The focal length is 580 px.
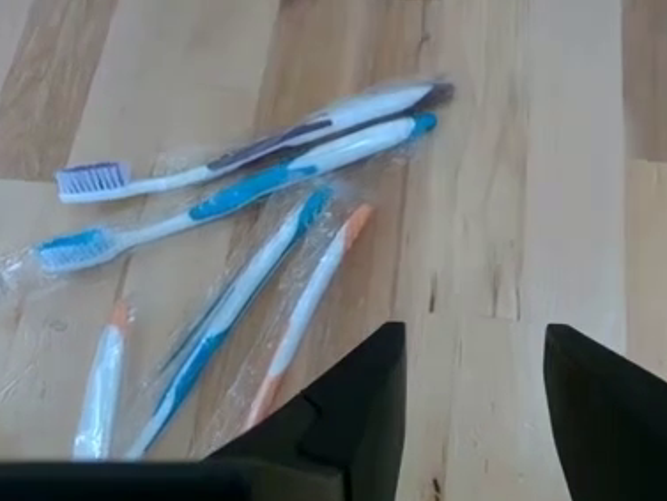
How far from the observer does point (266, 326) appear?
25.3cm

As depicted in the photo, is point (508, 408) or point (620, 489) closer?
point (620, 489)

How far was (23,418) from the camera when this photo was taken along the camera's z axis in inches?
10.28

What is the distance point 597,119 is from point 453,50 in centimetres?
7.8

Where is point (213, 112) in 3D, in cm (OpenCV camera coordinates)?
(-5.7, -6.8, 29.2)

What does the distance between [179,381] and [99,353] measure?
0.041 meters

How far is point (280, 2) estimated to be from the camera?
306mm

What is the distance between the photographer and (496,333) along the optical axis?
0.234m

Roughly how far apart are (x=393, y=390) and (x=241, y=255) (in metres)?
0.188

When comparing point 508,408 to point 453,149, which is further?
point 453,149

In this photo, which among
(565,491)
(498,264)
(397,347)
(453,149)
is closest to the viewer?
(397,347)

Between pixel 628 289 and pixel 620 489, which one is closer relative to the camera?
pixel 620 489

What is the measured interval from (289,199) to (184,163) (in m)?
0.055

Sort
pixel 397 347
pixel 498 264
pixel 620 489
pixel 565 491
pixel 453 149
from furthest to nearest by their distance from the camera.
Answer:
1. pixel 453 149
2. pixel 498 264
3. pixel 565 491
4. pixel 397 347
5. pixel 620 489

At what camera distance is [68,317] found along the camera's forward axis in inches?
10.70

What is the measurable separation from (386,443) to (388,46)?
0.243m

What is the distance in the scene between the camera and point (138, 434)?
249 millimetres

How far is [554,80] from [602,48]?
0.030 m

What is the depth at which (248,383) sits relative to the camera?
247 millimetres

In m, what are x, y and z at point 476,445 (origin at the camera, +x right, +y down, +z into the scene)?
(0.057, 0.078, 0.223)

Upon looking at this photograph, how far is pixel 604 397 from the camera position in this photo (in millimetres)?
71

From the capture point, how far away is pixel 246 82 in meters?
0.294

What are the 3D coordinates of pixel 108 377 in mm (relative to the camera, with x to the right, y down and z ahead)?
(-93, 54, 259)
